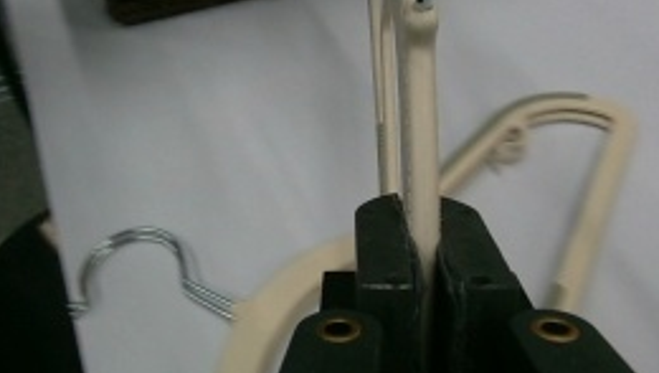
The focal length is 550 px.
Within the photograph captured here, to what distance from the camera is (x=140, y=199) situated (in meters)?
0.290

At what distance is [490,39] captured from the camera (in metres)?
0.361

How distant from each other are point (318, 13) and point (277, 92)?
0.081m

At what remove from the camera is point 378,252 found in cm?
8.1

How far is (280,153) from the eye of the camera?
1.000ft

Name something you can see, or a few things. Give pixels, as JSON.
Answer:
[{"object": "cream hanger", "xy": [416, 95]}]

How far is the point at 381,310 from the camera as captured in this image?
0.074 m

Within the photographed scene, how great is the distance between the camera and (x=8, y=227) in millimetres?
1055

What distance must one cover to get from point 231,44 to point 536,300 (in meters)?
0.244

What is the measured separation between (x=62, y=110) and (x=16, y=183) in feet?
2.992

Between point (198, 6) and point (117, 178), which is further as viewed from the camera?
point (198, 6)

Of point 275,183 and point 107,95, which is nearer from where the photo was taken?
point 275,183

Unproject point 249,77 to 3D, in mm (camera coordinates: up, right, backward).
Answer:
(66, -48, -344)

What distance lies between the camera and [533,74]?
338 millimetres

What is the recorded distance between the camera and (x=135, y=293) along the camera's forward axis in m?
0.256

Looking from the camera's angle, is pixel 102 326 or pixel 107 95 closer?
pixel 102 326

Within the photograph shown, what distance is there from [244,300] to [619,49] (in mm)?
287

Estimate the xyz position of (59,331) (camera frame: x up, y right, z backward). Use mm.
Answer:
(-86, -160, -334)
